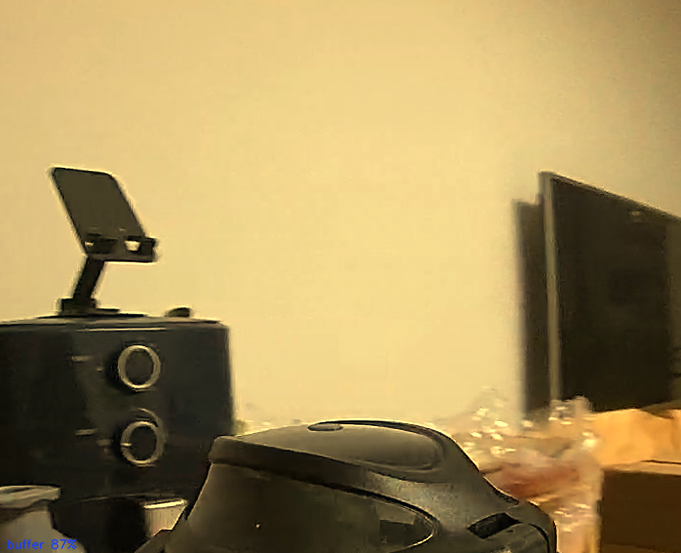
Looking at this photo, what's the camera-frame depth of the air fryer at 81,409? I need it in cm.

~49 cm.

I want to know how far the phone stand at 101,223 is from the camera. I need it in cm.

~56 cm.

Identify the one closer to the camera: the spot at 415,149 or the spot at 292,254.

The spot at 292,254.

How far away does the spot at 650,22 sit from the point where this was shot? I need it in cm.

~220 cm.

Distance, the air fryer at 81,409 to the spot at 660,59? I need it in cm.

~228 cm.

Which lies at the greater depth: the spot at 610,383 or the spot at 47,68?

The spot at 610,383.

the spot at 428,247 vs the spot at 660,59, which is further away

The spot at 660,59.

